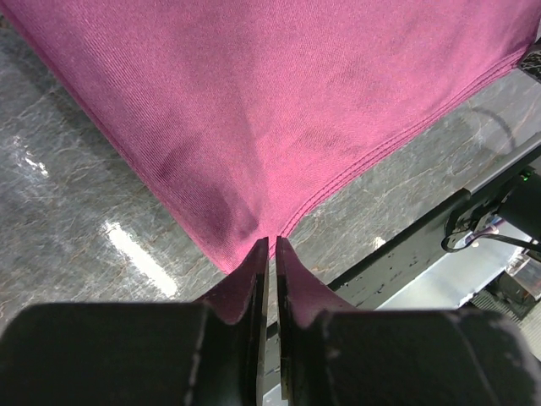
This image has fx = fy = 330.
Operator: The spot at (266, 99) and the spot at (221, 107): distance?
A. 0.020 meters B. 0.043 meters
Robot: A. 0.020 meters
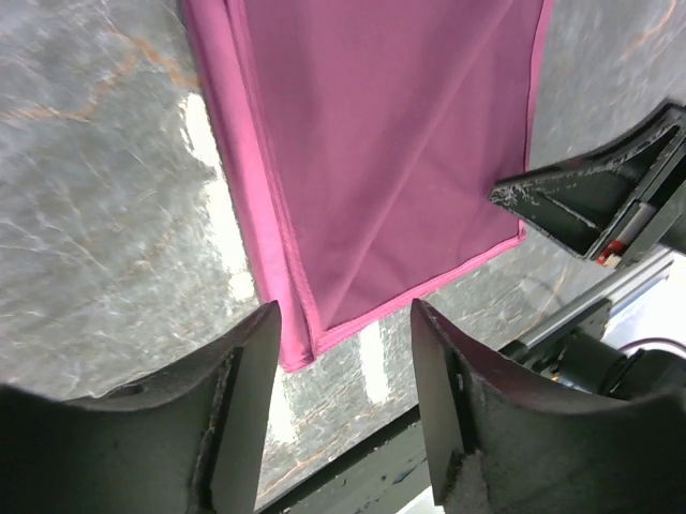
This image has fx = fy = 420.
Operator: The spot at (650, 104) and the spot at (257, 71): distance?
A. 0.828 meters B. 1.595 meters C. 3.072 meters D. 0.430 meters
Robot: D. 0.430 meters
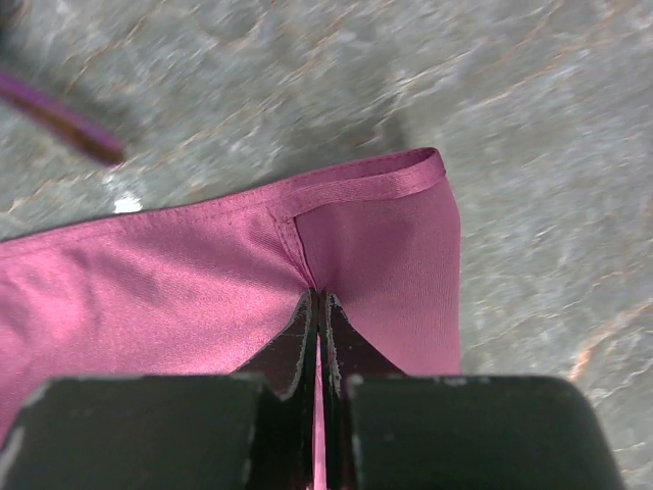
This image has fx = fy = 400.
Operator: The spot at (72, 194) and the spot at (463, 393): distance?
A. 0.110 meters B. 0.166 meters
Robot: B. 0.166 meters
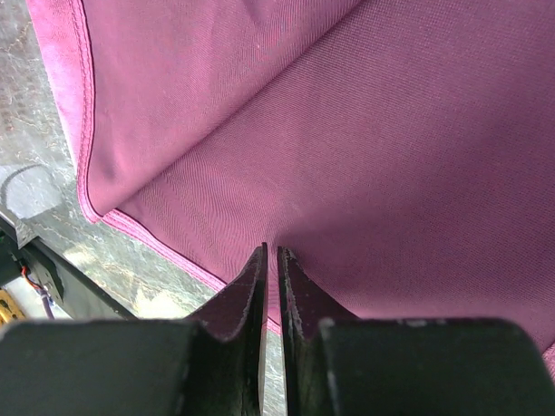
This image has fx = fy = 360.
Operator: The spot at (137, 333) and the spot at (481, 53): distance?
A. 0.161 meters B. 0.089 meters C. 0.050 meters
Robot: B. 0.089 meters
